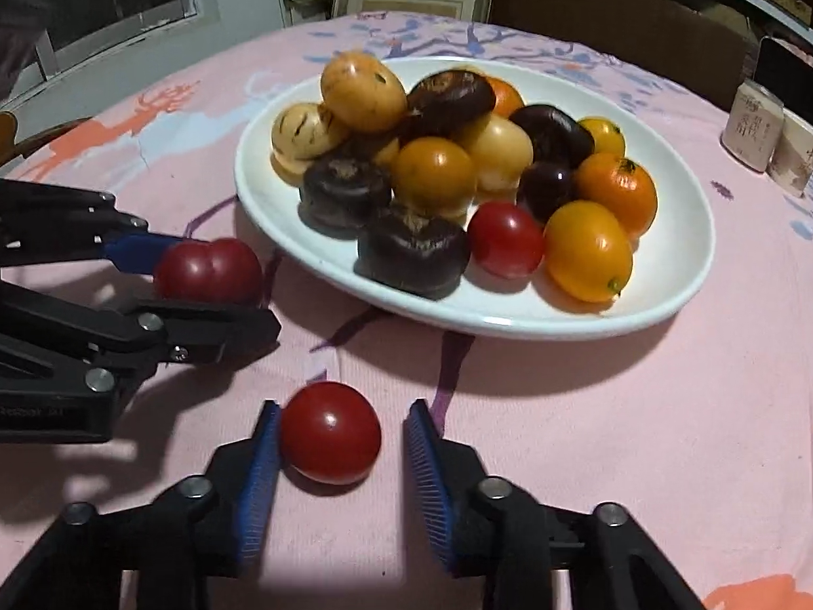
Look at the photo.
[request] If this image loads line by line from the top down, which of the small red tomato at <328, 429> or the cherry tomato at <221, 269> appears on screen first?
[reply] the cherry tomato
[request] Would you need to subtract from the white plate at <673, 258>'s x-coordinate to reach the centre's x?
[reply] yes
